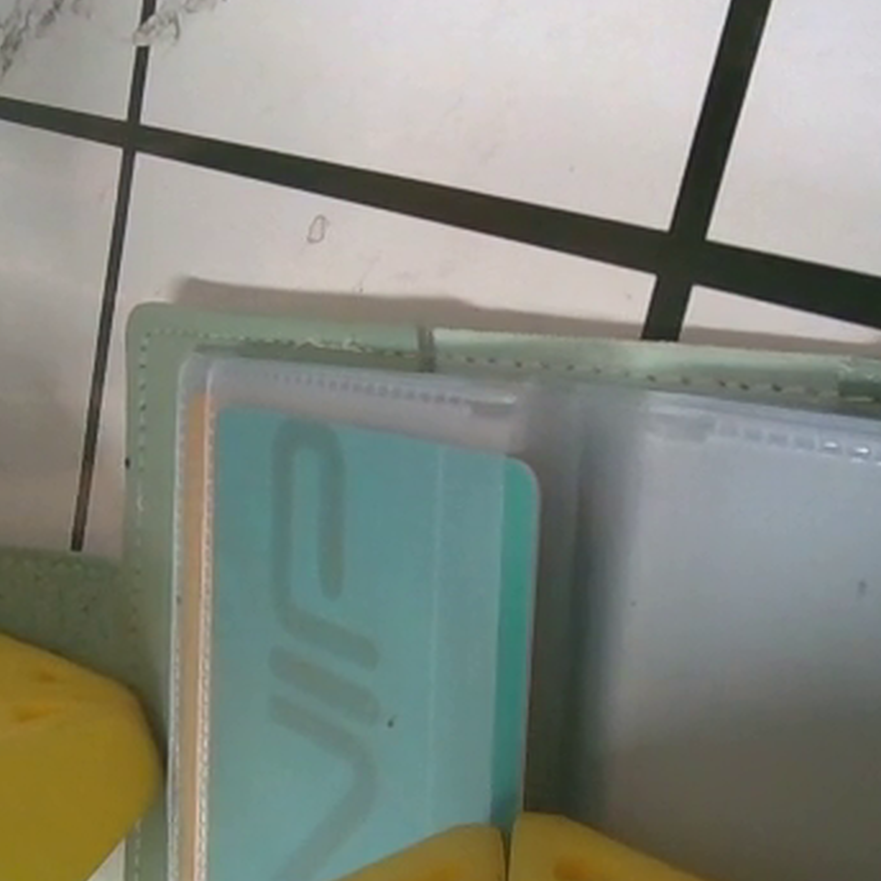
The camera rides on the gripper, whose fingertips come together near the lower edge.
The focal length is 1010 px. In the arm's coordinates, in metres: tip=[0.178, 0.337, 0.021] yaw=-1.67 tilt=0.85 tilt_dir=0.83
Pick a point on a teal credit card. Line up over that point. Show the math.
Teal credit card: pixel (374, 552)
Where the gripper would land: (577, 848)
Gap right in the image ≈ -0.017 m
Gap up in the image ≈ 0.029 m
Image right, in the arm's axes = (cos(yaw), sin(yaw)) = (cos(-1.67), sin(-1.67)) = (-0.099, -0.995)
Image up, in the arm's axes = (-sin(yaw), cos(yaw)) = (0.995, -0.099)
Move = gap right · image right + gap up · image up = -0.017 · (-0.099, -0.995) + 0.029 · (0.995, -0.099) = (0.031, 0.014) m
Target = tip + move = (0.178, 0.337) + (0.031, 0.014) = (0.209, 0.351) m
Distance to move = √(0.031² + 0.014²) = 0.034 m
Already lined up (within 0.02 m)? 0.034 ≥ 0.02, so no
